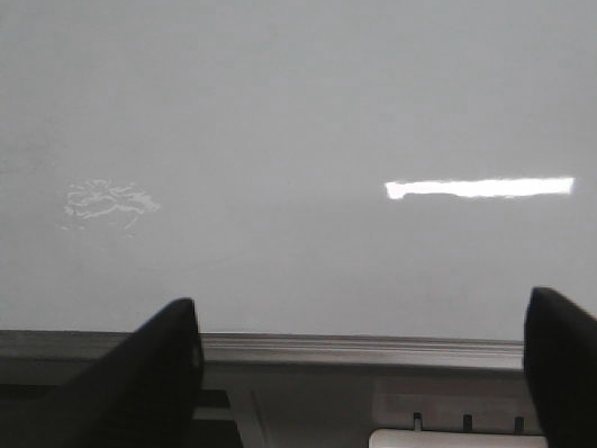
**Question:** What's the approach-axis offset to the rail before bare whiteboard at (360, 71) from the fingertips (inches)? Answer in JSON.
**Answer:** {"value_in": 10.2}

